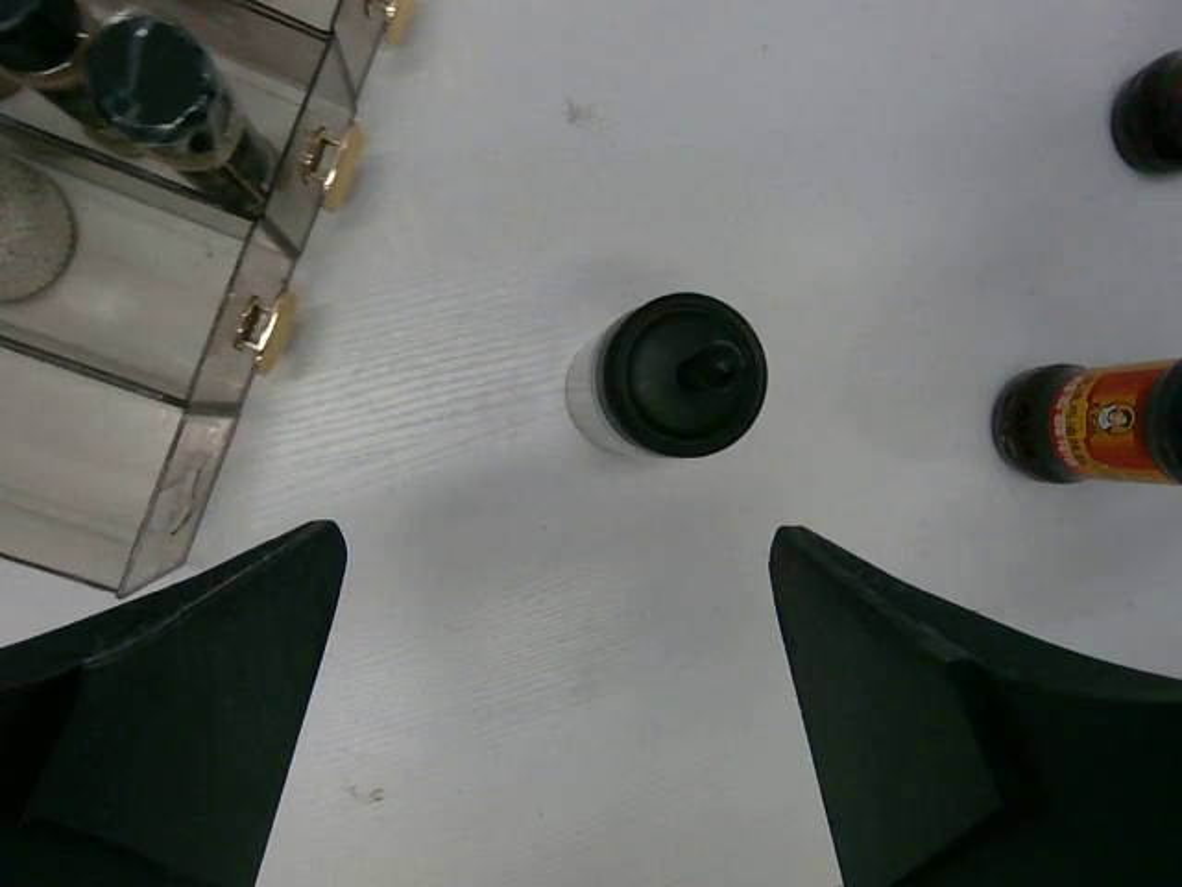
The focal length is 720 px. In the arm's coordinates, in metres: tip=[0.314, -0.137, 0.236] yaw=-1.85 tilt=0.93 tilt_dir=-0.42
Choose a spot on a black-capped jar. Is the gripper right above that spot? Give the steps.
Black-capped jar: at (157, 87)
Going straight down, the gripper lands at: (492, 502)
Offset right in the picture ≈ -0.118 m
Offset up in the picture ≈ 0.139 m
Picture right, in the arm's axes = (cos(yaw), sin(yaw)) = (cos(-1.85), sin(-1.85)) = (-0.276, -0.961)
Picture up, in the arm's axes = (-sin(yaw), cos(yaw)) = (0.961, -0.276)
Move = offset right × picture right + offset up × picture up = -0.118 × (-0.276, -0.961) + 0.139 × (0.961, -0.276) = (0.166, 0.075) m
New position = tip + move = (0.314, -0.137) + (0.166, 0.075) = (0.480, -0.062) m
Distance to move = √(0.166² + 0.075²) = 0.182 m
Lined up (within 0.02 m)? 0.182 ≥ 0.02, so no
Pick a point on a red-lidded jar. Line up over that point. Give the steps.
Red-lidded jar: at (1068, 424)
Going straight down, the gripper lands at: (492, 502)
Offset right in the picture ≈ 0.277 m
Offset up in the picture ≈ 0.040 m
Picture right, in the arm's axes = (cos(yaw), sin(yaw)) = (cos(-1.85), sin(-1.85)) = (-0.276, -0.961)
Picture up, in the arm's axes = (-sin(yaw), cos(yaw)) = (0.961, -0.276)
Move = offset right × picture right + offset up × picture up = 0.277 × (-0.276, -0.961) + 0.040 × (0.961, -0.276) = (-0.038, -0.277) m
New position = tip + move = (0.314, -0.137) + (-0.038, -0.277) = (0.276, -0.414) m
Distance to move = √((-0.038)² + (-0.277)²) = 0.280 m
Lined up already (within 0.02 m)? 0.280 ≥ 0.02, so no
